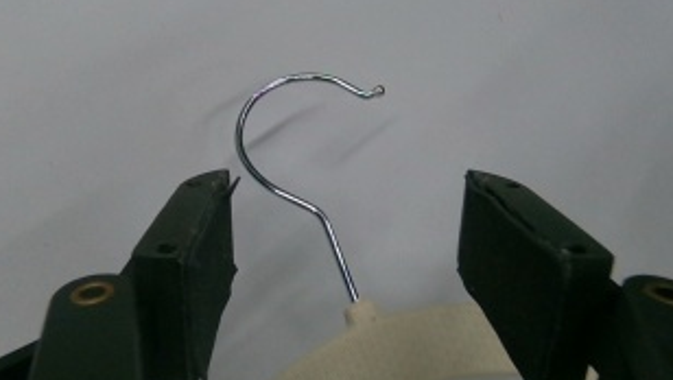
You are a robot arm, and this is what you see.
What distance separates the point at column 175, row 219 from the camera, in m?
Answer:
~0.078 meters
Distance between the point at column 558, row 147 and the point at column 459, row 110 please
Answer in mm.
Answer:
~42 millimeters
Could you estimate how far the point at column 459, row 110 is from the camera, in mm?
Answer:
~197 millimeters
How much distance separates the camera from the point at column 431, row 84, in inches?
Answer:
~7.9 inches
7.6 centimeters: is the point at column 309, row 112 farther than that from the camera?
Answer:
yes
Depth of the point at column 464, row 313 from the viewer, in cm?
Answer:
~10.6 centimeters
